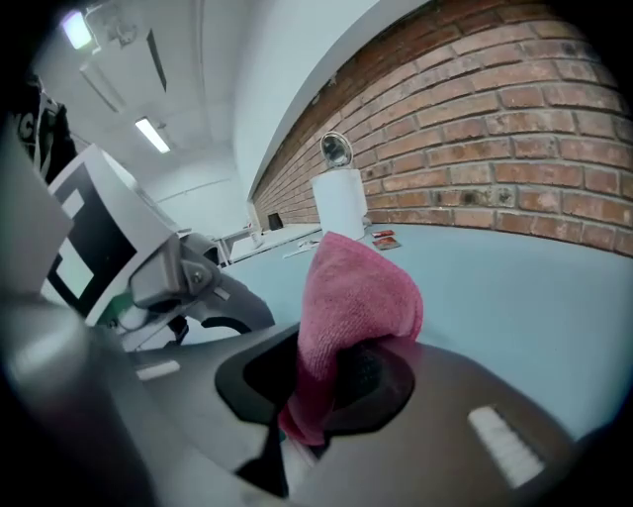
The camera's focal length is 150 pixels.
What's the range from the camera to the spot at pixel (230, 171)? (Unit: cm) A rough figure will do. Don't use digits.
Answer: two hundred eighty-five centimetres
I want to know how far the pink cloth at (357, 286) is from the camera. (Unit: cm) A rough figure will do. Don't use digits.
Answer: nine centimetres
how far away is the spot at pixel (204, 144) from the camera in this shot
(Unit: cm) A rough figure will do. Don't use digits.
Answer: two hundred forty centimetres
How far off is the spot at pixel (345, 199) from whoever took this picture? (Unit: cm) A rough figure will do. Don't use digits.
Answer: forty-two centimetres
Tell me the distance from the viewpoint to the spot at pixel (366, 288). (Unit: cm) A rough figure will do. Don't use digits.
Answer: nine centimetres
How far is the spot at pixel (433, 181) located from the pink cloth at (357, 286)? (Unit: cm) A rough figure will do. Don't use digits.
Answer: forty-five centimetres
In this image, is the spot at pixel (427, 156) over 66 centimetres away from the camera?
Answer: no
